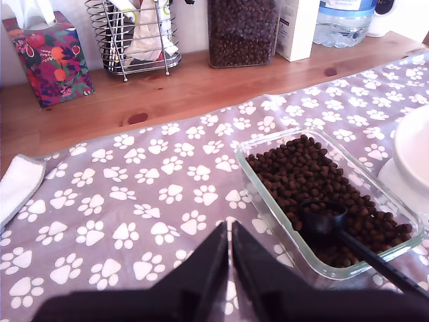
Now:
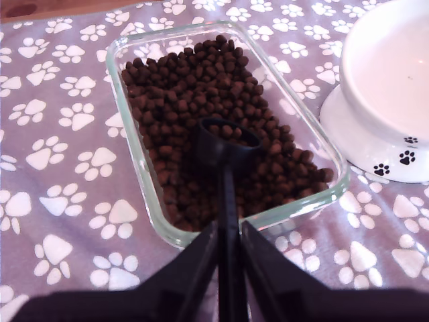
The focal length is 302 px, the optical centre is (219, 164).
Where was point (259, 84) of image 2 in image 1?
[339, 167]
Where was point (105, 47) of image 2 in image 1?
[207, 143]
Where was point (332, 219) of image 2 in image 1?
[410, 260]
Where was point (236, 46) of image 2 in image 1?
[315, 141]
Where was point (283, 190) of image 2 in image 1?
[378, 240]
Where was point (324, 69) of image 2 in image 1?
[372, 149]
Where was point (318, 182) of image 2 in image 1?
[403, 233]
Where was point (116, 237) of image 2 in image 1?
hidden
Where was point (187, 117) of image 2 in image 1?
[296, 192]
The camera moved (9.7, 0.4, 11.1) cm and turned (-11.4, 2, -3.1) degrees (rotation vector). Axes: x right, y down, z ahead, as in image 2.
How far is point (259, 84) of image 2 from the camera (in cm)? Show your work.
Match in image 1: (339, 167)
Lens distortion: small
Corrected for the turn = (339, 167) rotated by (11.4, -2, 3.1) degrees = (330, 113)
Shift in x = 330 - 259 = 71 px
Pixels from centre = 330 - 219 = 111 px
Depth = (focal length * move right - pixels from centre * move ahead) / shift = (302 * 9.7 - 111 * 11.1) / 71 = (2929.4 - 1232.1) / 71 = 1697.3 / 71 = 23.9 cm
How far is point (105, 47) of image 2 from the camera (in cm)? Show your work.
Match in image 1: (207, 143)
Lens distortion: small
Corrected for the turn = (207, 143) rotated by (11.4, -2, 3.1) degrees = (199, 80)
Shift in x = 199 - 105 = 94 px
Pixels from centre = 199 - 219 = -20 px
Depth = (focal length * move right - pixels from centre * move ahead) / shift = (302 * 9.7 - (-20) * 11.1) / 94 = (2929.4 - (-222)) / 94 = 3151.4 / 94 = 33.5 cm
